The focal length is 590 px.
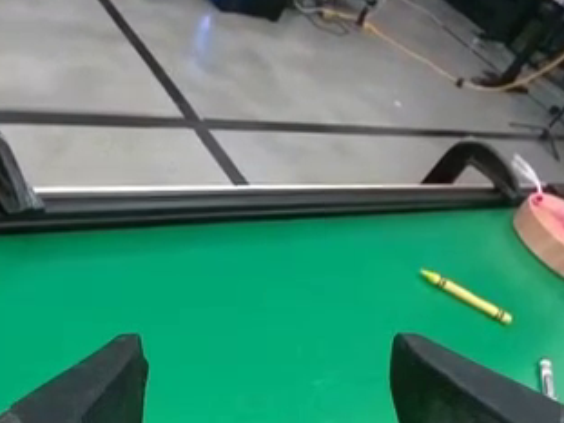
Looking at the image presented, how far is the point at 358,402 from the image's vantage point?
34.2cm

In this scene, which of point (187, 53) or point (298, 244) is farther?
point (187, 53)

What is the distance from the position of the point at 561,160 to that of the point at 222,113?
1749 millimetres

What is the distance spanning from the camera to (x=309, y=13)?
226.2cm

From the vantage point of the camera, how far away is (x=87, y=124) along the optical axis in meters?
1.191

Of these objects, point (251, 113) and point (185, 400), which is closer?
point (185, 400)

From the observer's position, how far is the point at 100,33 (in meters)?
1.493

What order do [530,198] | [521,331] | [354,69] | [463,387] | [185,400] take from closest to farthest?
[463,387]
[185,400]
[521,331]
[530,198]
[354,69]

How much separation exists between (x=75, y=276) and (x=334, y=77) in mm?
1846

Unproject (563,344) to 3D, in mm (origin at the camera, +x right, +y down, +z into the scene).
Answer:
(235, 113, 516)

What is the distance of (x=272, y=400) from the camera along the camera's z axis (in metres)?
0.311

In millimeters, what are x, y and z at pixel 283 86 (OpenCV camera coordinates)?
(-2, -371, 1805)

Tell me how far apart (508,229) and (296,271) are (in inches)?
12.62

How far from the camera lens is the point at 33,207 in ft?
0.968

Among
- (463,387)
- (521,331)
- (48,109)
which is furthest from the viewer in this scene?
(48,109)

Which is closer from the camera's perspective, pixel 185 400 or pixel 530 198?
pixel 185 400

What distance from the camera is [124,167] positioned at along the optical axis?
3.762 ft

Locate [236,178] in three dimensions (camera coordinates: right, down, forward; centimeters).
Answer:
(-10.4, -7.0, 130.2)

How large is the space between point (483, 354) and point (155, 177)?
0.856 meters

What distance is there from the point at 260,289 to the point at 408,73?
2256mm

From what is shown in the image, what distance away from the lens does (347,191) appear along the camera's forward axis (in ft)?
1.629

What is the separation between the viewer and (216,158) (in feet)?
4.366

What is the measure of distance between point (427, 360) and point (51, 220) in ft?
0.863
